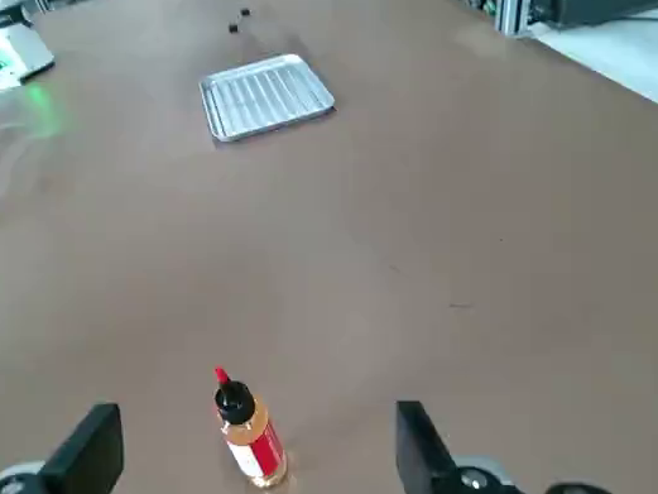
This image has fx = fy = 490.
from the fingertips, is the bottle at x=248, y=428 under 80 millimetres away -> No.
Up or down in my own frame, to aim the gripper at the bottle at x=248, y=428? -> Down.
